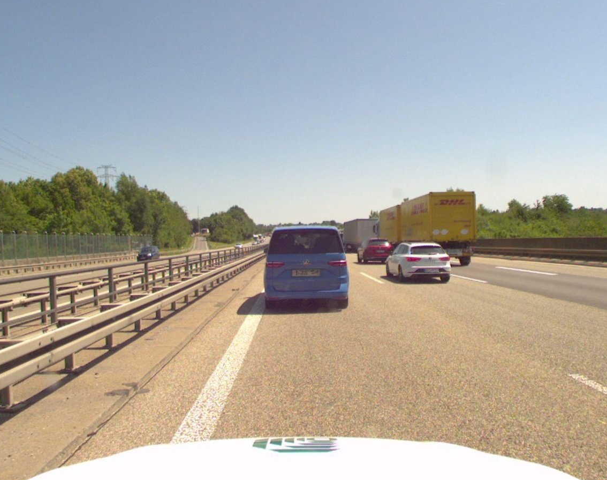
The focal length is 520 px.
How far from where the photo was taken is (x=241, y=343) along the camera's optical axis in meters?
7.76

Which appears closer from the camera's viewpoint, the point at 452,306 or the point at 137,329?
the point at 137,329

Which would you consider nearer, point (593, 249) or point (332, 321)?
point (332, 321)

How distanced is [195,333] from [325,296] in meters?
3.23

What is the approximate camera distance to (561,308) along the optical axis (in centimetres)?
1105

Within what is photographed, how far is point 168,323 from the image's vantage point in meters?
9.13

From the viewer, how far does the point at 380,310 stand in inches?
437

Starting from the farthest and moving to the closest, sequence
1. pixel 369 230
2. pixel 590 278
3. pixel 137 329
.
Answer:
pixel 369 230 > pixel 590 278 > pixel 137 329

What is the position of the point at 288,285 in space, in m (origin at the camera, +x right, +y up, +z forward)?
(-0.31, -0.93, 10.97)

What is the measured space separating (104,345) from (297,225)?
5455 millimetres

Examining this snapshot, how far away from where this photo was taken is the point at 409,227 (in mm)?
33678

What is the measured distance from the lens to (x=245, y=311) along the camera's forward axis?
11311 mm

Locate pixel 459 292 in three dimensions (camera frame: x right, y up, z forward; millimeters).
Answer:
(4334, -1433, 14598)

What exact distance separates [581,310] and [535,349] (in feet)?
13.9

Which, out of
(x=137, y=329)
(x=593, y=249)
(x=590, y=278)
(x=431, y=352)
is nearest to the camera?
(x=431, y=352)

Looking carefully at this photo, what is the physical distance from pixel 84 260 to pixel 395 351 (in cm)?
5492

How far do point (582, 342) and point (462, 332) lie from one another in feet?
5.43

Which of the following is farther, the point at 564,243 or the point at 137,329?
the point at 564,243

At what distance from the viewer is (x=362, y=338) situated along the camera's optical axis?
26.2 ft

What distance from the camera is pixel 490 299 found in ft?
42.7

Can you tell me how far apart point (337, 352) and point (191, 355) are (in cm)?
197

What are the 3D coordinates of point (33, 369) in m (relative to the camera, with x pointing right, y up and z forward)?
(-2.32, -1.09, 4.38)

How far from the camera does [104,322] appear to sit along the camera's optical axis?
20.4 ft
